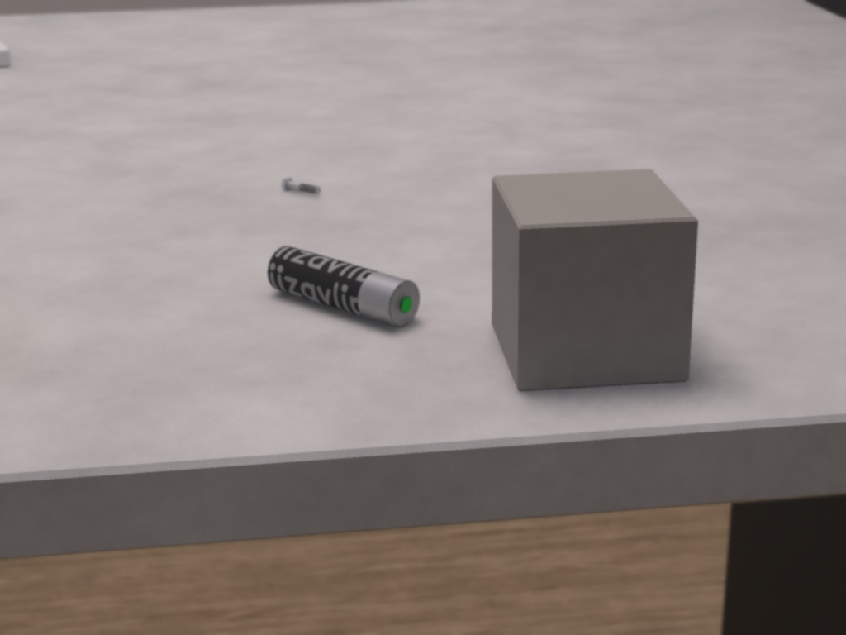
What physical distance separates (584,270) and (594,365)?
0.114 ft

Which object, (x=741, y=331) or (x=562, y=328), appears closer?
(x=562, y=328)

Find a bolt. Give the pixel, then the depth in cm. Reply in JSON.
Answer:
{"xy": [299, 186], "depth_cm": 70.0}

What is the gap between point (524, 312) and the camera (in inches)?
18.65

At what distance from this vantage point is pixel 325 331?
537mm

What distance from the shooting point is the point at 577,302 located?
0.474 metres

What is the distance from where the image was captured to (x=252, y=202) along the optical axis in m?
0.690

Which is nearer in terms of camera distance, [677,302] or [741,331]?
[677,302]

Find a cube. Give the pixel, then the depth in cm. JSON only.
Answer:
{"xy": [592, 279], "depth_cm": 47.2}

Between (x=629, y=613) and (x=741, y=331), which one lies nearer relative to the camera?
(x=741, y=331)

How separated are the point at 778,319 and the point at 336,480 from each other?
193 mm

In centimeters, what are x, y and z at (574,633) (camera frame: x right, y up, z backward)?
(21.1, -43.9, -198.8)

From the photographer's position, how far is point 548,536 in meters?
2.232

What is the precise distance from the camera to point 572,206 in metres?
0.481

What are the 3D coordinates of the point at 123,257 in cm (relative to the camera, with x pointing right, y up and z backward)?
(-12.9, 2.6, -61.9)

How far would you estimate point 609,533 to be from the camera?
223.6 cm

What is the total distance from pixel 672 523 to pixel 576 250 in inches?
73.22

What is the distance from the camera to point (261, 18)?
1.149 meters

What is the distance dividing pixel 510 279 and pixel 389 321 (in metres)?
0.066
